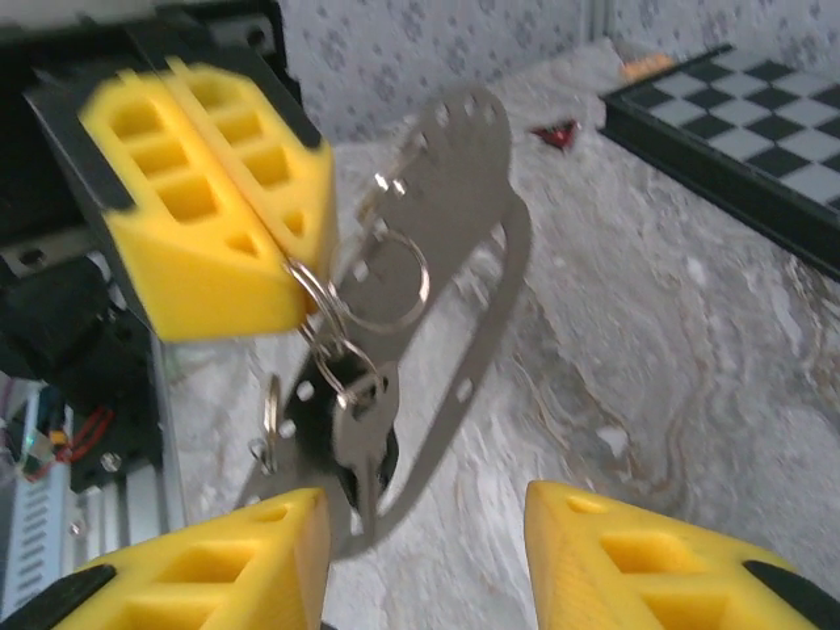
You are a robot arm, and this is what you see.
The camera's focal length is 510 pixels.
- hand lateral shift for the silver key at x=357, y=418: 0.016 m left
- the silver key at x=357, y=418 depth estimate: 0.120 m
